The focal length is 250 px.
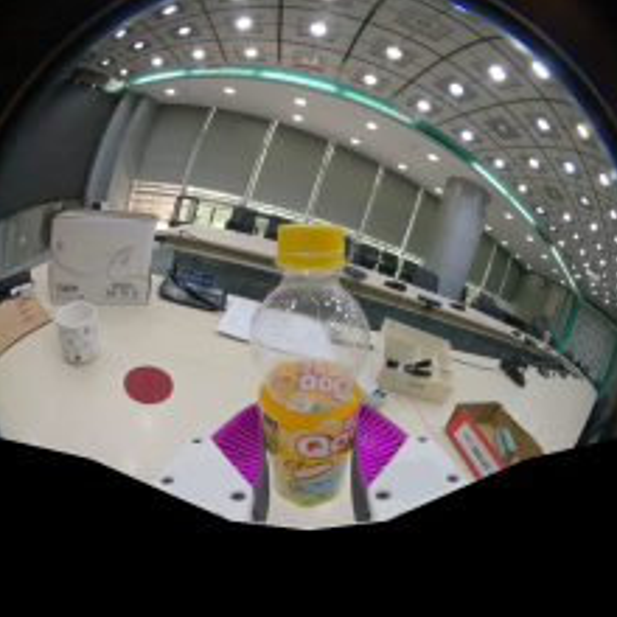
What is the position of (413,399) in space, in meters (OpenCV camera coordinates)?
(0.255, 0.221, 0.528)

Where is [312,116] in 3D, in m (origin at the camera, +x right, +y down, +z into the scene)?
(0.075, -3.495, 3.431)

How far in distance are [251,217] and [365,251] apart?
2.599 metres

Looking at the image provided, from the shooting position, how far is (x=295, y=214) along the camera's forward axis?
508.7 cm

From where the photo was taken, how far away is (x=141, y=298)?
0.526m

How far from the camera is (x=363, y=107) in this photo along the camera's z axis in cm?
258.0

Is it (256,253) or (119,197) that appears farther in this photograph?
(119,197)

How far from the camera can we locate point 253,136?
412.1cm

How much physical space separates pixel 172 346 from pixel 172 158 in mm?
5266

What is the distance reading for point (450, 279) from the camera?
396.4 centimetres

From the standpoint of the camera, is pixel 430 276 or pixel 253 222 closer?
pixel 430 276

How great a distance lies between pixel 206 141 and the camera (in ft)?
12.689

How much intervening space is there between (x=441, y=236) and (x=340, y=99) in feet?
9.945

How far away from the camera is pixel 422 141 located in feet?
9.589

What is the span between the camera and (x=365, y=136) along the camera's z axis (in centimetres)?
364.4

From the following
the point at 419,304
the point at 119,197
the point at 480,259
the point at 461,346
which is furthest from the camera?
the point at 480,259

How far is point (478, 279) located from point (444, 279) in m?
4.521

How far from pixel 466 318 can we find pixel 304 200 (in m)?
4.178

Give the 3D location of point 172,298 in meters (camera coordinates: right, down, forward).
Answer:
(-0.382, -0.027, 0.614)

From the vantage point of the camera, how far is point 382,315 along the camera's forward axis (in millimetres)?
2212

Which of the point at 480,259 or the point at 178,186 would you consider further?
the point at 480,259

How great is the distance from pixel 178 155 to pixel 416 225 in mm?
6131

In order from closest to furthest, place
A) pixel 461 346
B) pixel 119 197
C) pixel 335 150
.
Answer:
pixel 461 346
pixel 119 197
pixel 335 150
